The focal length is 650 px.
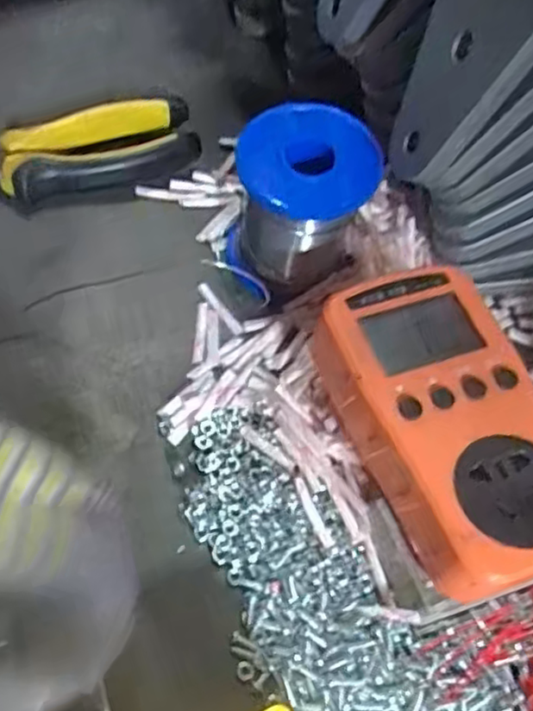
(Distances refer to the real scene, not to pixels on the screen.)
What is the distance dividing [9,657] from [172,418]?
0.460 ft

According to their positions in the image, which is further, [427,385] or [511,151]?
[511,151]

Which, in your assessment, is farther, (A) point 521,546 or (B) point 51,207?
(B) point 51,207

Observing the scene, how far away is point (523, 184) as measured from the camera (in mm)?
299

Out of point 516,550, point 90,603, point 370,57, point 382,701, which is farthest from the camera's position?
point 370,57

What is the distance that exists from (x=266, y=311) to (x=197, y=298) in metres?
0.034

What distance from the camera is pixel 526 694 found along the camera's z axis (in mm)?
245

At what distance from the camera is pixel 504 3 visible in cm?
24.4

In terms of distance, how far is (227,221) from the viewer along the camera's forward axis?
13.89 inches

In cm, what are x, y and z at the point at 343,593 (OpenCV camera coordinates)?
(3.1, 9.7, 25.7)

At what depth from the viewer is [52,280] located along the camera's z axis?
0.316 metres

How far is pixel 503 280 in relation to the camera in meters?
0.342

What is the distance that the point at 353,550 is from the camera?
266 millimetres

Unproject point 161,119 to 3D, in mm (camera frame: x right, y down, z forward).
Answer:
(-58, -124, 364)

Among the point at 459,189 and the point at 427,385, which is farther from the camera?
the point at 459,189

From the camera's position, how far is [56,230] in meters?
0.330

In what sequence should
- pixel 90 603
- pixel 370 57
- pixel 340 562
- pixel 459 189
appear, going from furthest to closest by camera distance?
pixel 370 57
pixel 459 189
pixel 340 562
pixel 90 603

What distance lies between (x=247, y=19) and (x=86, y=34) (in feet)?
0.335

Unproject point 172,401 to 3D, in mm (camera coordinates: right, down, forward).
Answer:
(-44, 22, 295)

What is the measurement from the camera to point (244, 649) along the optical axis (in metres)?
0.244

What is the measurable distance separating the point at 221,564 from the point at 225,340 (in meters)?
0.110

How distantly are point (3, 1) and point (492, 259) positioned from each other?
33.4 cm

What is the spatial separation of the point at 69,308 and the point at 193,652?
0.169 metres
